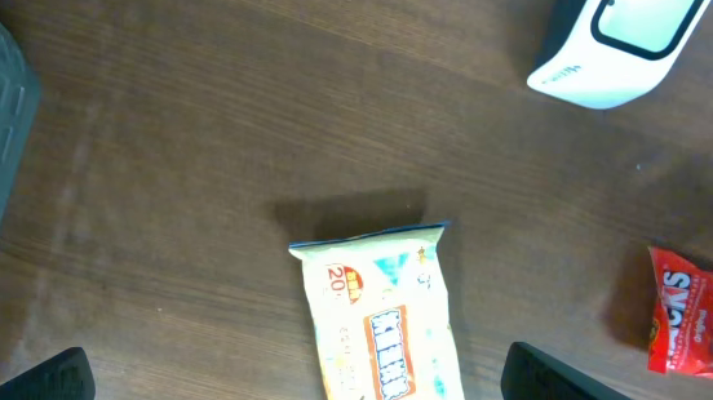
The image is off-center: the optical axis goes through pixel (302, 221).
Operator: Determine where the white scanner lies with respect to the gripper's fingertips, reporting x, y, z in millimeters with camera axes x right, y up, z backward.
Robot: (255, 185, -235)
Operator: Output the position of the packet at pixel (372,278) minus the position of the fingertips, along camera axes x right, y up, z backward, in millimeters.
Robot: (60, -13, -252)
